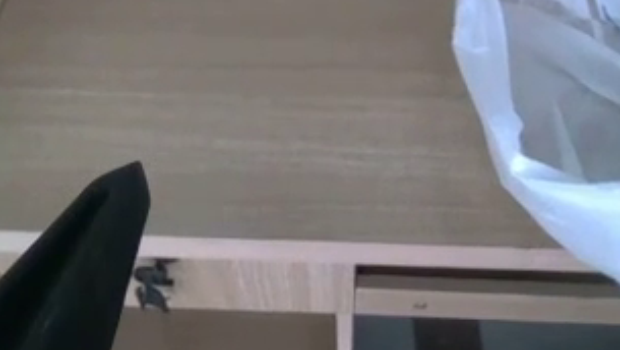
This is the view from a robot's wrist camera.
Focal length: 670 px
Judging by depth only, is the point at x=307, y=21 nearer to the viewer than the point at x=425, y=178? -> no
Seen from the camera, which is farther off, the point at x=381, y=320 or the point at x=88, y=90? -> the point at x=381, y=320
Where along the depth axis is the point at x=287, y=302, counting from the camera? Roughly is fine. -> 0.56 m
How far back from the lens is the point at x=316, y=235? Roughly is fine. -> 0.46 m
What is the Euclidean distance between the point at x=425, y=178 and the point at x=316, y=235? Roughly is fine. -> 0.09 m
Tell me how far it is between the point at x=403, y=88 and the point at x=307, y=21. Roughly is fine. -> 0.11 m
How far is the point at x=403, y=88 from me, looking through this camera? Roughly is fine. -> 0.54 m
